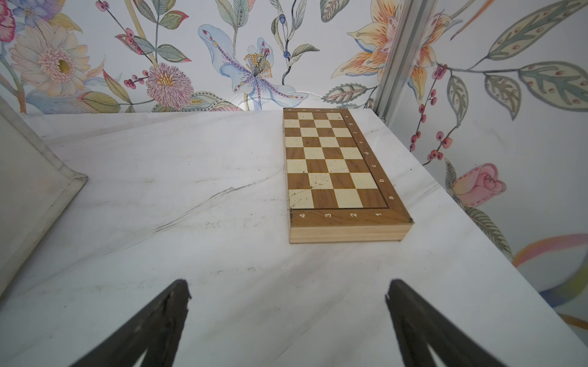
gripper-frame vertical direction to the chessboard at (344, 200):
down
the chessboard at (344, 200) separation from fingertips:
14 centimetres
